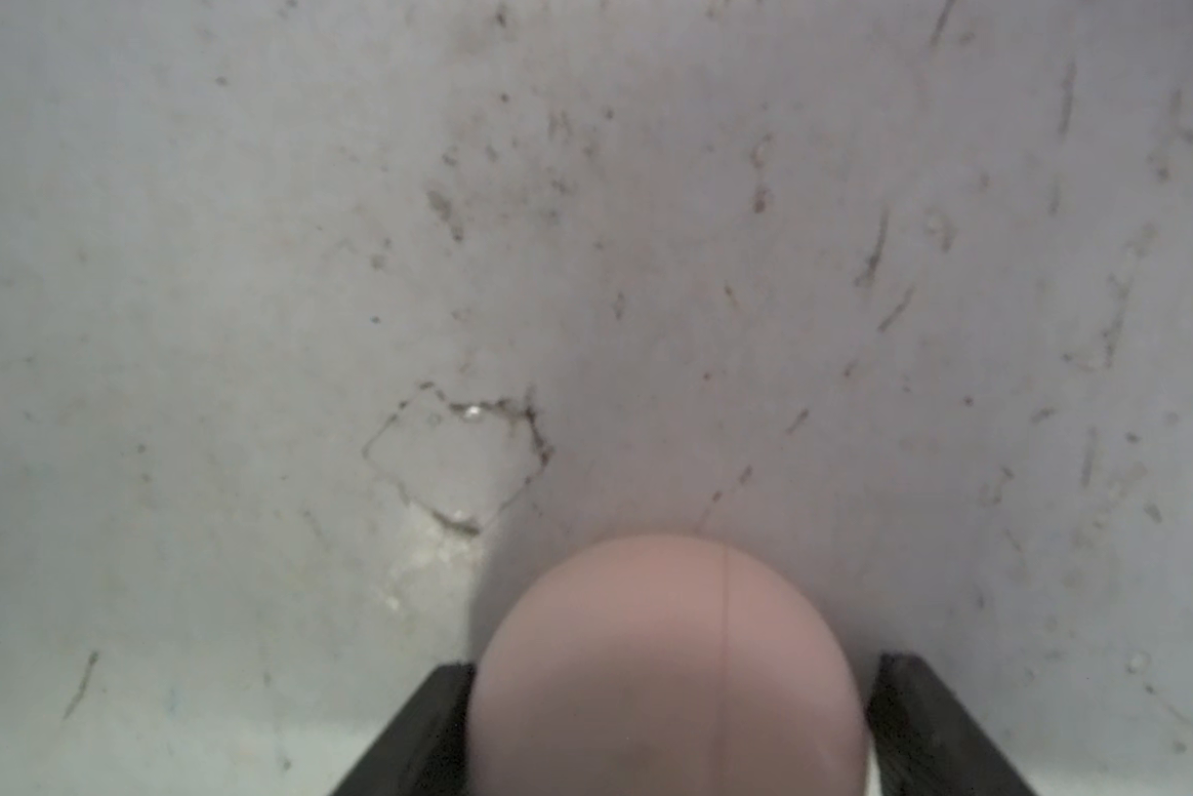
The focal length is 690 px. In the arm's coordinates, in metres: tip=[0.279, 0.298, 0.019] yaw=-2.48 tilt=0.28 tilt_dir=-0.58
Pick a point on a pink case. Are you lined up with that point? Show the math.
Pink case: at (668, 728)
Where the gripper would land: (674, 699)
Error right in the picture: about 0.001 m
Error up in the picture: about 0.011 m (as if seen from straight overhead; perspective puts the point's pixel below the landing spot)
Picture right, in the arm's axes = (cos(yaw), sin(yaw)) = (cos(-2.48), sin(-2.48)) = (-0.789, -0.614)
Picture up, in the arm's axes = (-sin(yaw), cos(yaw)) = (0.614, -0.789)
Move = error right * picture right + error up * picture up = 0.001 * (-0.789, -0.614) + 0.011 * (0.614, -0.789) = (0.006, -0.009) m
Goal = tip + move = (0.279, 0.298) + (0.006, -0.009) = (0.285, 0.289) m
Length of the move = sqrt(0.006^2 + (-0.009)^2) = 0.011 m
Lined up (within 0.02 m)? 0.011 < 0.02, so yes
